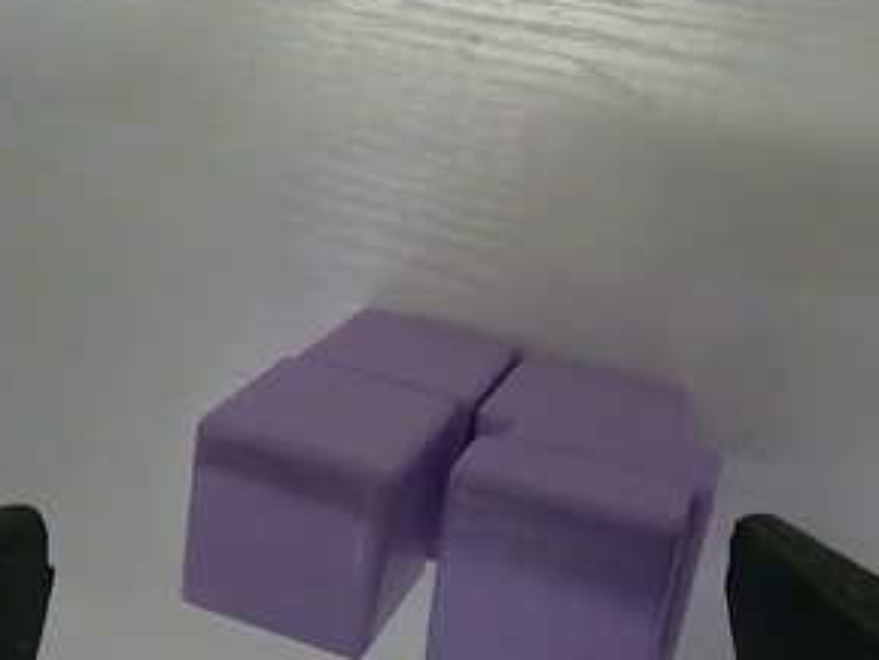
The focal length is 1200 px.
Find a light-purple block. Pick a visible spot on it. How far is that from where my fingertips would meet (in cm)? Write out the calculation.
Where the fingertips would meet: at (381, 537), depth ≈ 14.9 cm
Light-purple block: at (317, 466), depth ≈ 15.8 cm
Ahead = object depth - fingertip depth = 15.8 - 14.9 = 0.9 cm
Right of the fingertips ≈ -0.9 cm
Down from the fingertips ≈ -0.8 cm
Straight-line distance = √(ahead² + right² + down²) = √(0.9² + (-0.9)² + (-0.8)²) = 1.5 cm
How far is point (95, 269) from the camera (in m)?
0.231
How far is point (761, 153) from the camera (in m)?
0.185
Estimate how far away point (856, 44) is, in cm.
17.6
